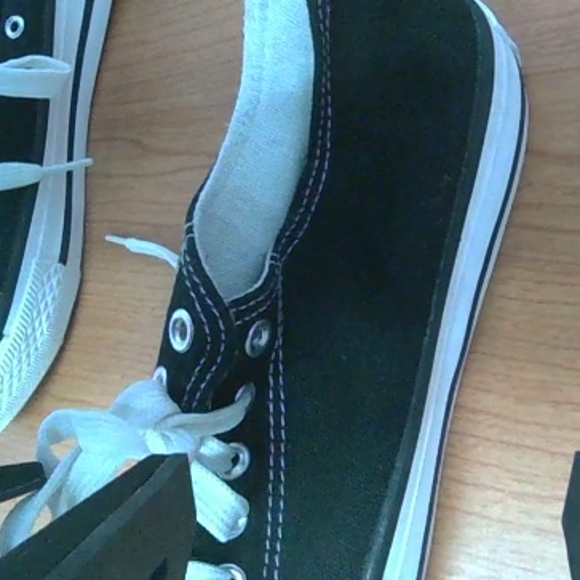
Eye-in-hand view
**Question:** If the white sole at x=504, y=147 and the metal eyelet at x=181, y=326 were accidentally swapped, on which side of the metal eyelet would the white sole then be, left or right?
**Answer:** left

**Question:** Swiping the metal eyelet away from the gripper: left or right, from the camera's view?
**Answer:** left

